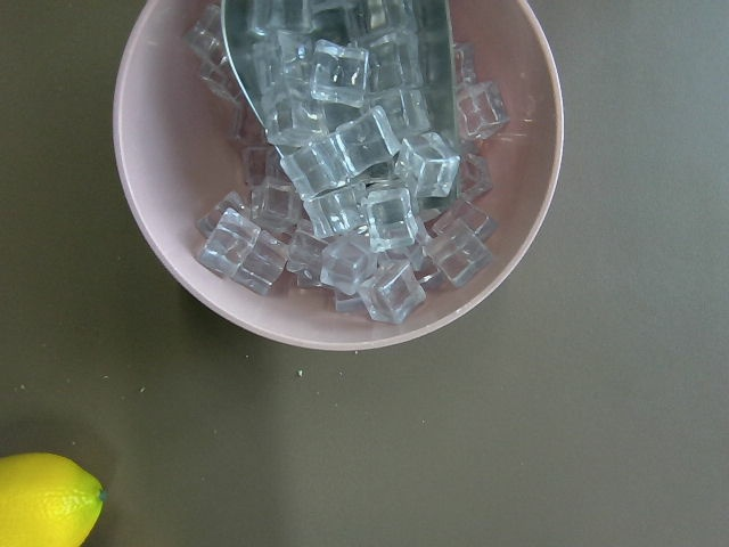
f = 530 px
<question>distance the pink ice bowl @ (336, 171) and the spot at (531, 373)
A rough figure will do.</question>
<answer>192 millimetres.</answer>
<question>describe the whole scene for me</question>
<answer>A pink bowl holding clear ice-like cubes sits on a dark grey-brown surface, with a metal scoop resting in it and cubes piled on the scoop. Part of a yellow lemon shows in the bottom left corner. The rest of the surface is mostly empty apart from a few tiny specks.</answer>
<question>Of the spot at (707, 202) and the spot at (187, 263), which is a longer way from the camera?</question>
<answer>The spot at (707, 202).</answer>
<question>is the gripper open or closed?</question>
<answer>Can't tell, no gripper fingers visible</answer>
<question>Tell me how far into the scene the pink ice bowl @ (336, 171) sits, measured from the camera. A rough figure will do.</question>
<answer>246 millimetres.</answer>
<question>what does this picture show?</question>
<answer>A top-down view of a pink bowl of clear cubes with a metal scoop in it, and a lemon partly in view on the same surface.</answer>
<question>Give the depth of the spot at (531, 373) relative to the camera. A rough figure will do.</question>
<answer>343 millimetres.</answer>
